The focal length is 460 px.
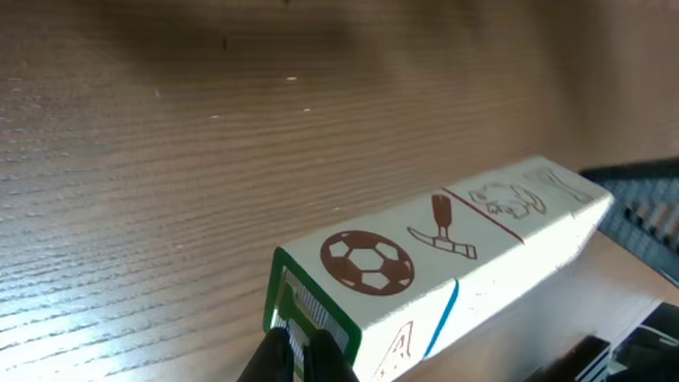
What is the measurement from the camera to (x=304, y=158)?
9.07 inches

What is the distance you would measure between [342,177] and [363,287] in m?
0.162

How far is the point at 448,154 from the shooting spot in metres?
0.313

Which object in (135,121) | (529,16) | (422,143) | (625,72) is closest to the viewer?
(135,121)

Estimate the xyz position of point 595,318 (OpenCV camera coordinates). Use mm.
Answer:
(317, 158, 590)

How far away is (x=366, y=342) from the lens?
86 mm

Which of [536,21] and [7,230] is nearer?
[7,230]

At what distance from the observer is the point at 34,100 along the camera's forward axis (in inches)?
5.76

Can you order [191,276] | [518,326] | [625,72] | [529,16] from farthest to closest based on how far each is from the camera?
[625,72]
[518,326]
[529,16]
[191,276]

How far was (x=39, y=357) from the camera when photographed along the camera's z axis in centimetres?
16.2

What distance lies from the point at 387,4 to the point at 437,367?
265 millimetres

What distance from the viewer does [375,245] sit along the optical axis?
103 millimetres

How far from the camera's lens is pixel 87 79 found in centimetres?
15.6

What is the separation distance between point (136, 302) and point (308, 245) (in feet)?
0.399

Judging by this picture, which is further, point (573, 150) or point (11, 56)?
point (573, 150)

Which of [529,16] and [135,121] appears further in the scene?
[529,16]

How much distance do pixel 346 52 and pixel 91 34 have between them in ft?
0.407

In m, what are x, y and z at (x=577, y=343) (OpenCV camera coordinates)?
(0.281, 0.181, 0.561)

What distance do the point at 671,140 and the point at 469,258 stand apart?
0.696 meters

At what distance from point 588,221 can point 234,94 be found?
0.143 m

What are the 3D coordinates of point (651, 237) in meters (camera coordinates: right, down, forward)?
(0.110, 0.016, 0.170)

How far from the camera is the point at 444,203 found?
0.408 feet

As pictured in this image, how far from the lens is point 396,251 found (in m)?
0.103
